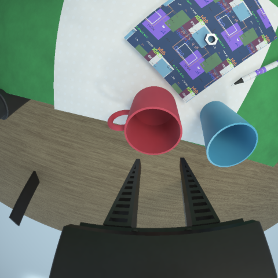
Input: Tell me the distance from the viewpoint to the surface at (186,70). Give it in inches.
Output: Maybe 9.4 in.
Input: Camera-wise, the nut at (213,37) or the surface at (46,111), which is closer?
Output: Should be the nut at (213,37).
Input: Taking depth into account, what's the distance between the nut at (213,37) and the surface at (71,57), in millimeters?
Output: Somewhere around 254 mm.
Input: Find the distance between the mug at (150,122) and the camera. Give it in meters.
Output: That's 0.316 m.
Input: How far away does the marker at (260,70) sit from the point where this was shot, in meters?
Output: Around 0.208 m.
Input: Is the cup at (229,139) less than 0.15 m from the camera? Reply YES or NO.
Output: NO.
